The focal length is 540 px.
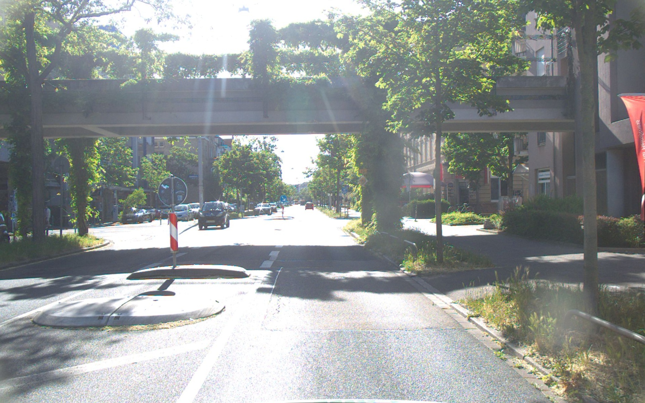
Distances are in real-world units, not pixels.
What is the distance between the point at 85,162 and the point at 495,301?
24.2 meters

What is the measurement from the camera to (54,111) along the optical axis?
2184 cm

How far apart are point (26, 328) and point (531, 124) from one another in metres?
24.1

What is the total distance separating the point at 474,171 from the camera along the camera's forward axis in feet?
147

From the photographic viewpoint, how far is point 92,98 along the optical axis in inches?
842

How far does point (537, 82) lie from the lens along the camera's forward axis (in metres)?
22.0

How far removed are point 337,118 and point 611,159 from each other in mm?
10321

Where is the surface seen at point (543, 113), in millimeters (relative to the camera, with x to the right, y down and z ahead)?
(9081, -3414, 22845)

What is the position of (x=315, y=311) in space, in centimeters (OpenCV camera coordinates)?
(-17, 151, 758)

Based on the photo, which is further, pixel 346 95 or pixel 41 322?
pixel 346 95

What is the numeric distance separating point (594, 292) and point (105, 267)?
37.1 feet

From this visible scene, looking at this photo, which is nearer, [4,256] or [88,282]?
[88,282]

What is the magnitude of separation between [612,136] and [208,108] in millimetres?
15149

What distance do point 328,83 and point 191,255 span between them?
9.31m

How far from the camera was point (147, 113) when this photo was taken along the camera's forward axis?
22145mm

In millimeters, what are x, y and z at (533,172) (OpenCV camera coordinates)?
(11863, -1414, 31303)

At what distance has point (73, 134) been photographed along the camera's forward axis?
84.0 ft

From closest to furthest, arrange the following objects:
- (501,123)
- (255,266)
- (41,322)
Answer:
(41,322), (255,266), (501,123)

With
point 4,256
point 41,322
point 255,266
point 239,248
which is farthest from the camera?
point 239,248

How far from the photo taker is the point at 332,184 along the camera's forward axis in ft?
216

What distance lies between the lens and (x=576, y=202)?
19521 millimetres

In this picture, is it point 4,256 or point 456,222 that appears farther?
point 456,222

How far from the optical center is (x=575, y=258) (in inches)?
472
